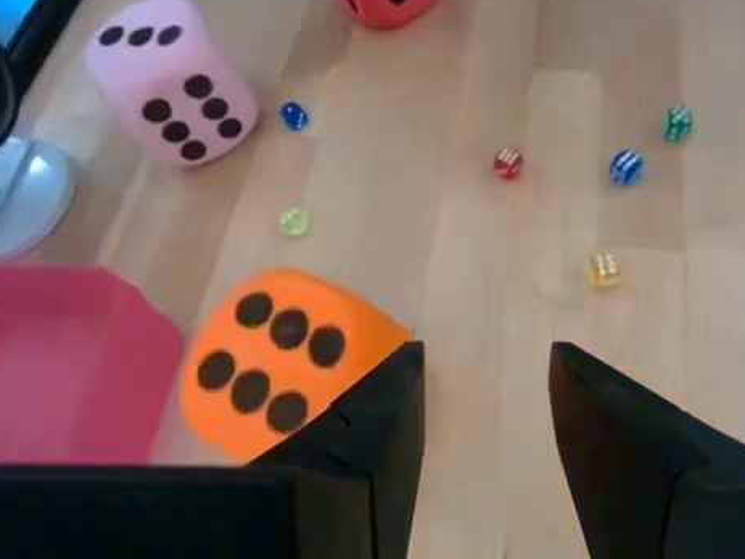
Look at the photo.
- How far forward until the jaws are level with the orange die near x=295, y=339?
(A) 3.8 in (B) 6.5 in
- A
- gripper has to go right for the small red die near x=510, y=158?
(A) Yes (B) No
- A
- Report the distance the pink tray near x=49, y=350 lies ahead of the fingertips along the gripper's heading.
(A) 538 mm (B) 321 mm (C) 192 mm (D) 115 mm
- C
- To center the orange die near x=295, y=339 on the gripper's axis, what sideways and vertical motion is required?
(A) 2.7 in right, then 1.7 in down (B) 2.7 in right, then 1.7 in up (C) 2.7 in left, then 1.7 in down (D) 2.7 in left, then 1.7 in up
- C
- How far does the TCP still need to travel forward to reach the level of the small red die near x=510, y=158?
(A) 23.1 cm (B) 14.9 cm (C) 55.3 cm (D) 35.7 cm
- A
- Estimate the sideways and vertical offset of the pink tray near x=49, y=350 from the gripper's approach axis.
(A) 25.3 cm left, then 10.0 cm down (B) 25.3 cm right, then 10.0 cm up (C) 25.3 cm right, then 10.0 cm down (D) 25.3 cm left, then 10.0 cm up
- A
